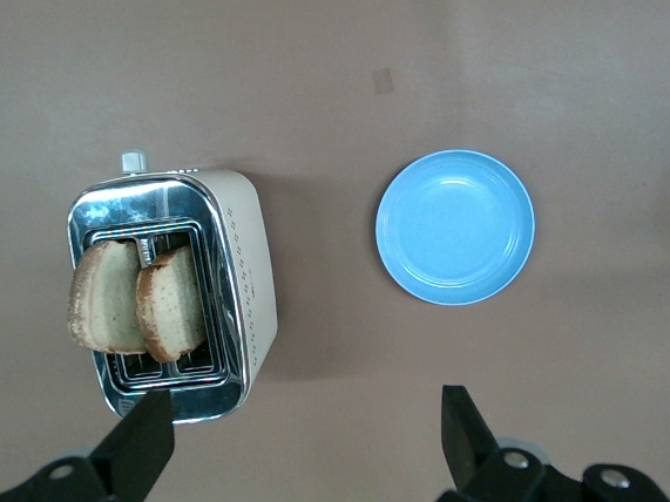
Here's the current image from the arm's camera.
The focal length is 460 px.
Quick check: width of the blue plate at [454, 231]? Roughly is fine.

198 millimetres.

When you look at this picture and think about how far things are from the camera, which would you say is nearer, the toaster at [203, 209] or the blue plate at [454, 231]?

The toaster.

